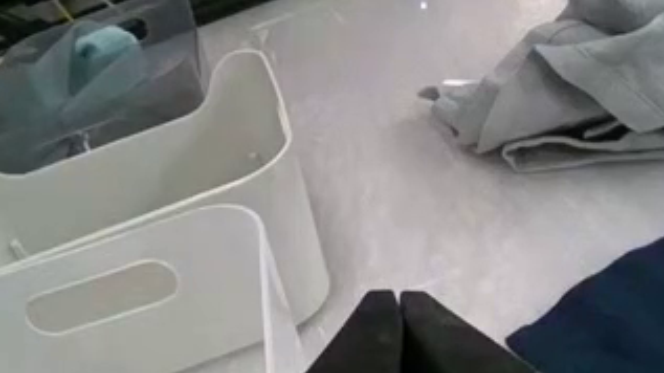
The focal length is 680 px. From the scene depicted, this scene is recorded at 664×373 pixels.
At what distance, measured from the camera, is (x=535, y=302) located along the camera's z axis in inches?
10.35

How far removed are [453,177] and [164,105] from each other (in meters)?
0.181

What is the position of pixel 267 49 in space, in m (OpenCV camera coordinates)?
(-0.056, -0.118, 0.592)

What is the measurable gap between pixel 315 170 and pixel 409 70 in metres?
0.124

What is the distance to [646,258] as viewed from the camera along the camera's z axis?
0.845 feet

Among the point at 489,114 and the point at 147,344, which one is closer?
the point at 147,344

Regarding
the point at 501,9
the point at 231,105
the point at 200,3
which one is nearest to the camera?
the point at 231,105

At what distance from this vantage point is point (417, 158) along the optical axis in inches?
14.77

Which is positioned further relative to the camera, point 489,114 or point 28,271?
point 489,114

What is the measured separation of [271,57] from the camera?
1.881ft

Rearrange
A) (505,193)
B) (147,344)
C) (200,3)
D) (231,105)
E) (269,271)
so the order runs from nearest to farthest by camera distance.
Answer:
(269,271) → (147,344) → (505,193) → (231,105) → (200,3)

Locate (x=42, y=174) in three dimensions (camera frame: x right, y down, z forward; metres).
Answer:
(-0.157, -0.006, 0.369)

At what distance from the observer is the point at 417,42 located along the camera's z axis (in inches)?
20.08

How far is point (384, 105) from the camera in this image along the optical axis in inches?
17.34

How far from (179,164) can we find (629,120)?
0.763ft

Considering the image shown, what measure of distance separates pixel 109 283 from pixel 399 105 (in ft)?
0.774

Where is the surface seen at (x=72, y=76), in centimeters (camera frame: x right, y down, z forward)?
(-15.2, -6.4, 40.0)

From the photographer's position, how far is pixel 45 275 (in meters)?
0.238

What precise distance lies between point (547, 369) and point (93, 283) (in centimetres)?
16.8

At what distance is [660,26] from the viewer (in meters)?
0.301

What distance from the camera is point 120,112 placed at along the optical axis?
0.402 meters

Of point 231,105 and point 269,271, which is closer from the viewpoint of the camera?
point 269,271

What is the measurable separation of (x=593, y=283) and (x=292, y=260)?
0.382ft
